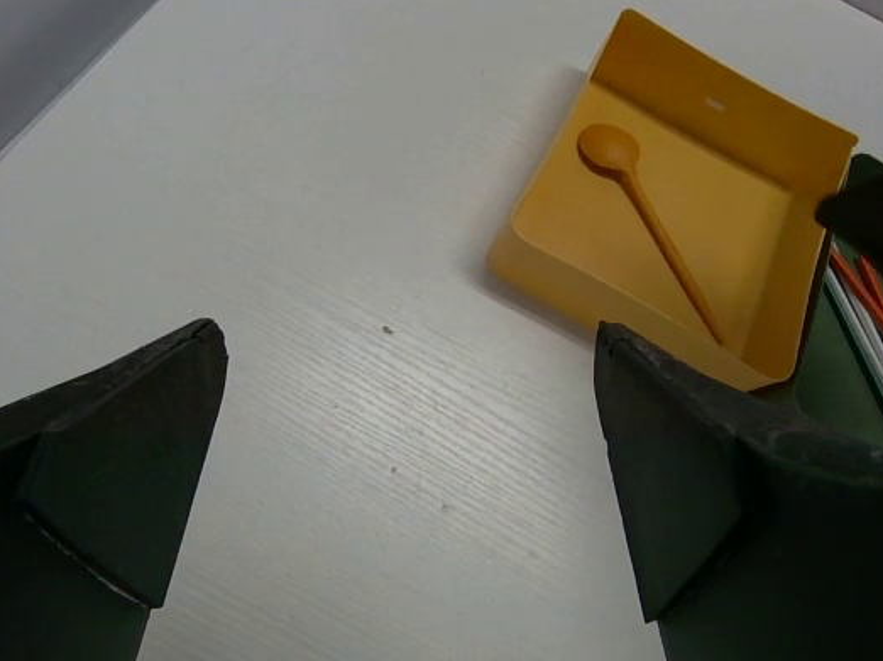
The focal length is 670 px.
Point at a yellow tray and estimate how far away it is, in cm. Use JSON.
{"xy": [738, 163], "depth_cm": 50.0}
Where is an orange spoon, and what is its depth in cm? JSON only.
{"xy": [606, 146], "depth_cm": 47.3}
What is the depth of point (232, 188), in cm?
41.2
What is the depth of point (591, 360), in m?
0.413
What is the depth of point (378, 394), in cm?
37.9
